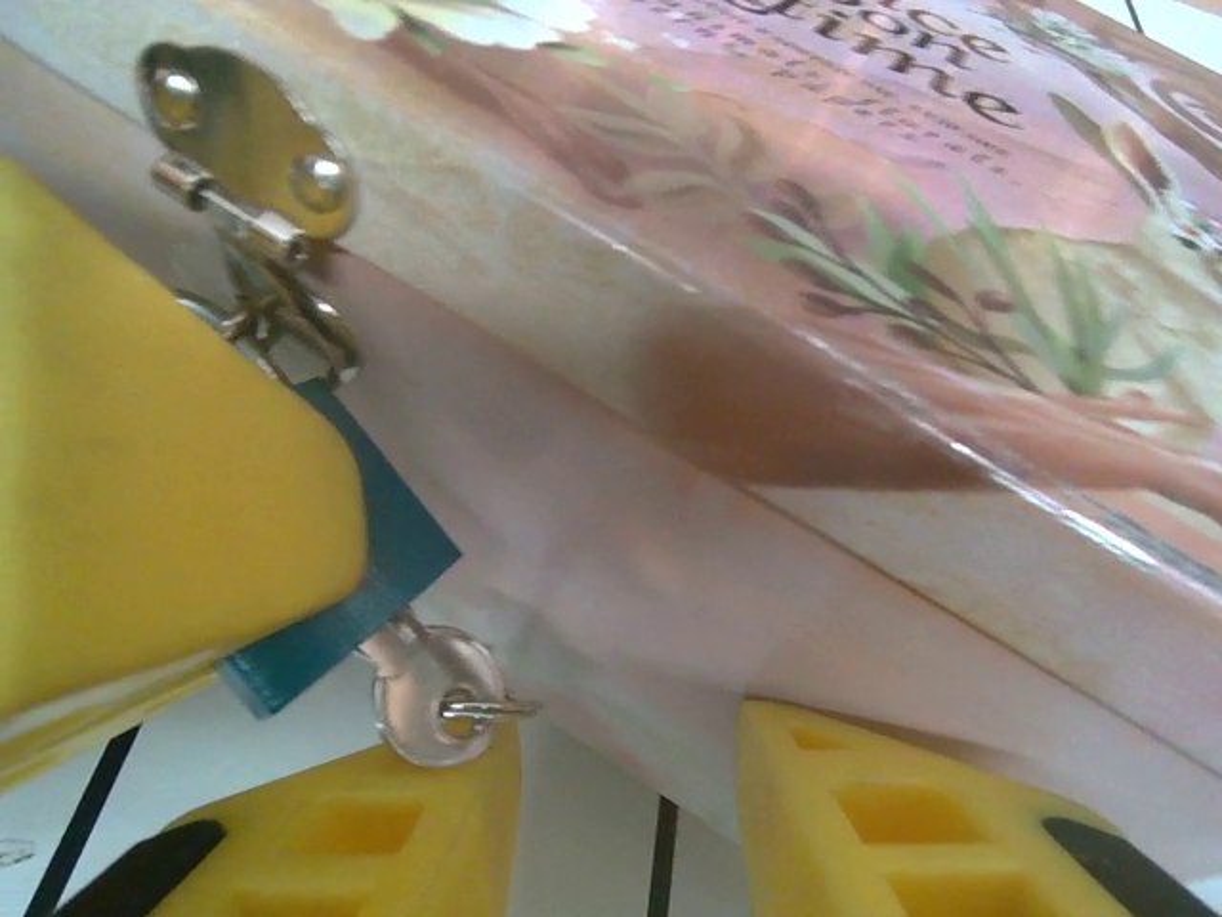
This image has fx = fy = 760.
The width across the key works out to 1.3 centimetres.
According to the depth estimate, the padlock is 7.3 centimetres from the camera.
